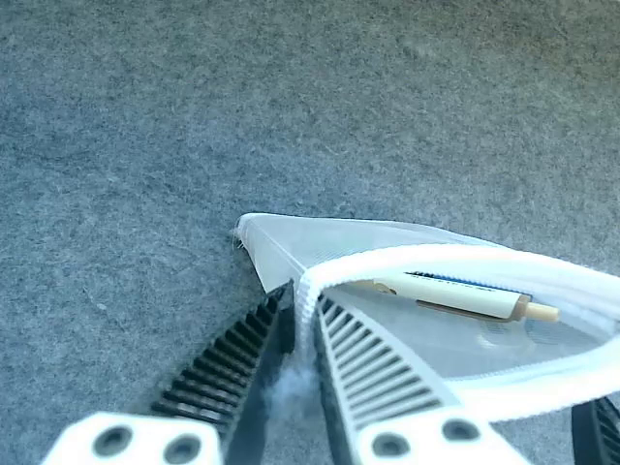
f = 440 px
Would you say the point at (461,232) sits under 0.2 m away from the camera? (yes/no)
no

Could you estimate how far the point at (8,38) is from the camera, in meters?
0.310

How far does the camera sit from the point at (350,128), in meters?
0.346

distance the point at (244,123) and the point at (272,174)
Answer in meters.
0.045

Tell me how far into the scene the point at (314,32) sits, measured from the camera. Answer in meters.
0.358

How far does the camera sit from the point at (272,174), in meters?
0.326

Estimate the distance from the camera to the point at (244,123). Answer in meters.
0.330

